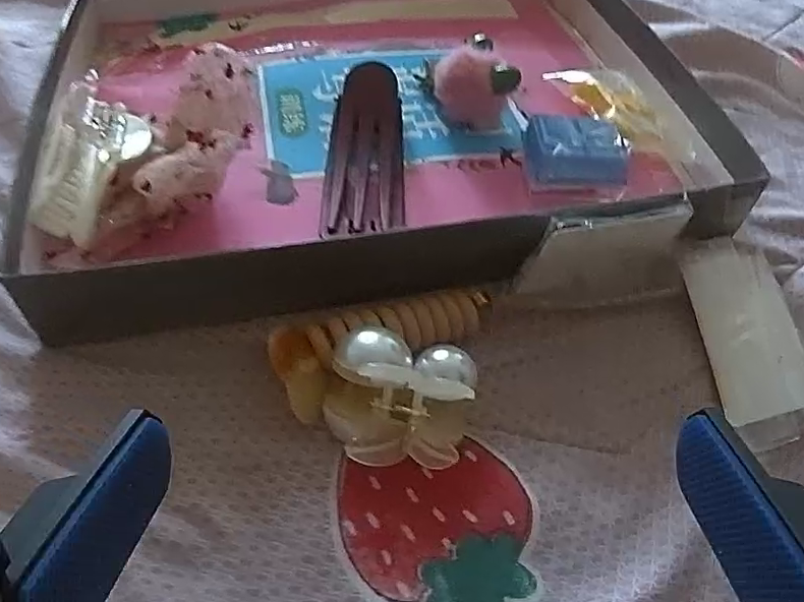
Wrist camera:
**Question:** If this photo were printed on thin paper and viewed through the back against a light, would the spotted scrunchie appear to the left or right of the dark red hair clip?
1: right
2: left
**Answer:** 1: right

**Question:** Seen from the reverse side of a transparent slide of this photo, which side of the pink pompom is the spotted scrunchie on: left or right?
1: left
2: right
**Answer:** 2: right

